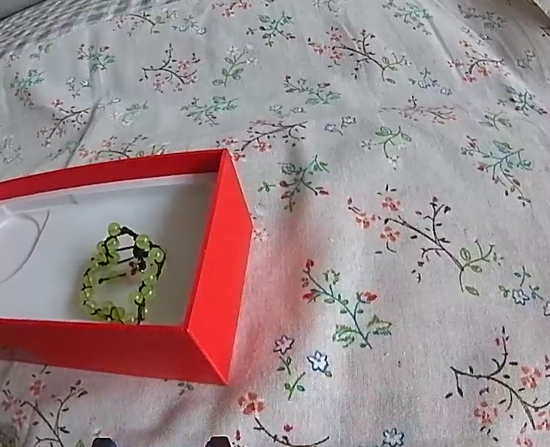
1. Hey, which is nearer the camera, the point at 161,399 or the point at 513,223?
the point at 161,399
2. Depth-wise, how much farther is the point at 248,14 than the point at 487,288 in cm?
17.9 cm
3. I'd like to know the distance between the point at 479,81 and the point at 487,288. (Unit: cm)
20.7 cm
